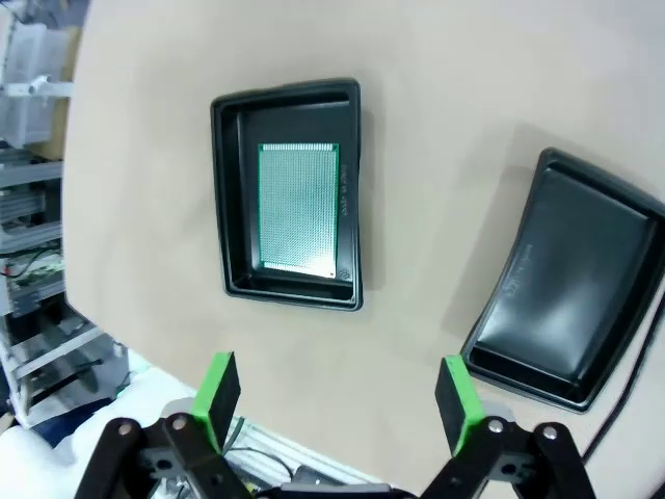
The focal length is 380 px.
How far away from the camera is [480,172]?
0.894 feet

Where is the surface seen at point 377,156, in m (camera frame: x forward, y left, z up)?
(0.299, -0.039, 0.087)

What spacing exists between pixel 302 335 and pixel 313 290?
0.061 m

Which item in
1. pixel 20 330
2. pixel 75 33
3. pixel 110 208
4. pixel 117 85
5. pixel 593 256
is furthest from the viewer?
pixel 20 330

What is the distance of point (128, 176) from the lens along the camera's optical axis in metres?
0.406

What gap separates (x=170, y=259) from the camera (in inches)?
16.18

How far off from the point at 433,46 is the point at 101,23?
446 mm

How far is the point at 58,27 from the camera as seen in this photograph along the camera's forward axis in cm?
156.4

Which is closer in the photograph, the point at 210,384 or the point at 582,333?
the point at 210,384

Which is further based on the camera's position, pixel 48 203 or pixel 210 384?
pixel 48 203

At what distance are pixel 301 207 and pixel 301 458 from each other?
49.9 centimetres

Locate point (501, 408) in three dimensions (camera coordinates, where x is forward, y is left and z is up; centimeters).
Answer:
(10.6, -5.6, -4.8)

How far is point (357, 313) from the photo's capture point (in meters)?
0.342

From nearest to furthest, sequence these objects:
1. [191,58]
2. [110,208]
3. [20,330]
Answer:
[191,58] < [110,208] < [20,330]

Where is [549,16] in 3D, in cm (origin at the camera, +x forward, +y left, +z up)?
(21.6, -17.7, 19.8)

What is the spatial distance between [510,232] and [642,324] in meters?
0.160

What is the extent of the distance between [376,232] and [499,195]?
108mm

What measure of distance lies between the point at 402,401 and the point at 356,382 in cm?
5.1

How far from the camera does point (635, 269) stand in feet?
0.782

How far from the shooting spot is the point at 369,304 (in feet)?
1.100

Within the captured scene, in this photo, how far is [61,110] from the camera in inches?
46.43

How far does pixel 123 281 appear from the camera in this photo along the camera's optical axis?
0.458m

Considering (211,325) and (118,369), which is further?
(118,369)
